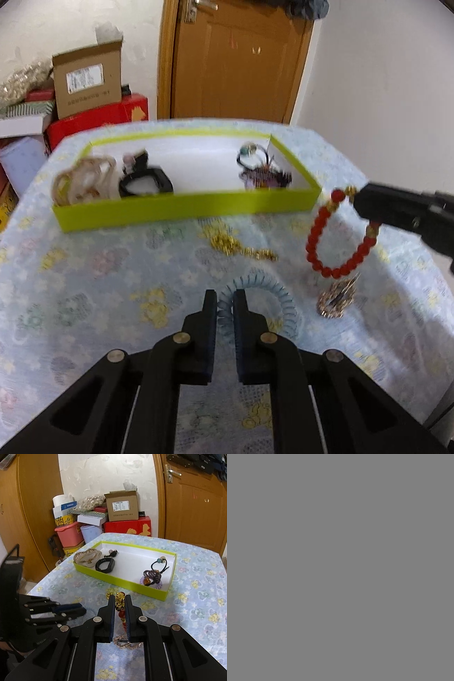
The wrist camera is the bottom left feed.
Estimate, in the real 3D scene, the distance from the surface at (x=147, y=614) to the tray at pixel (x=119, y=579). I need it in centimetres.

approximately 9.4 cm

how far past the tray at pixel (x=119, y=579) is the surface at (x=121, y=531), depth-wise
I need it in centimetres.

approximately 64.0 cm

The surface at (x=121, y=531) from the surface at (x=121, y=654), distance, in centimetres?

approximately 86.5 cm

